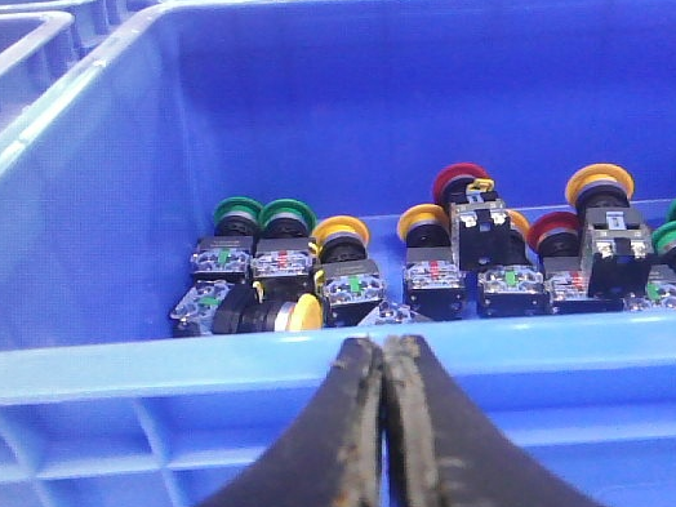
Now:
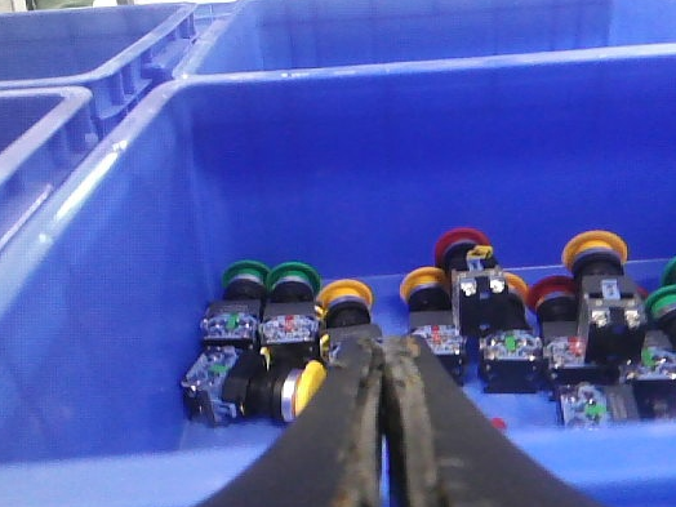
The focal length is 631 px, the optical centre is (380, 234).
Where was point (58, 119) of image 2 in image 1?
[37, 40]
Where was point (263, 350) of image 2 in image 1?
[256, 283]
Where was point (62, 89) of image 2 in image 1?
[42, 13]
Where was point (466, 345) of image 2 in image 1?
[465, 279]
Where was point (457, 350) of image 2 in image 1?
[455, 284]
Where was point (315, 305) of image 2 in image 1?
[309, 241]
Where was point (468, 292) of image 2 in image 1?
[468, 224]
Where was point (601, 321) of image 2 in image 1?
[606, 252]
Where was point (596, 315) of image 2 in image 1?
[601, 246]
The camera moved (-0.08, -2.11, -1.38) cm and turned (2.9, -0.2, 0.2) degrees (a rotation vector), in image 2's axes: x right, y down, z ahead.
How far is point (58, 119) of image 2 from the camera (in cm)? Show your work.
Same point in image 1: (37, 40)
Lens distortion: small
Corrected for the turn = (37, 40) rotated by (-2.9, 0.2, -0.2) degrees = (44, 76)
Shift in y = 76 - 119 = -43 px
Pixels from centre = 76 - 234 = -158 px
Depth = (focal length · move down - pixels from centre · move ahead) / shift = (631 · (-2.11) - (-158) · (-1.38)) / (-43) = (-1331.41 - 218.04) / (-43) = -1549.45 / (-43) = 36.0 cm
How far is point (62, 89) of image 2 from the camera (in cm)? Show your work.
Same point in image 1: (42, 13)
Lens distortion: small
Corrected for the turn = (42, 13) rotated by (-2.9, 0.2, -0.2) degrees = (50, 50)
Shift in y = 50 - 89 = -39 px
Pixels from centre = 50 - 234 = -184 px
Depth = (focal length · move down - pixels from centre · move ahead) / shift = (631 · (-2.11) - (-184) · (-1.38)) / (-39) = (-1331.41 - 253.92) / (-39) = -1585.33 / (-39) = 40.6 cm
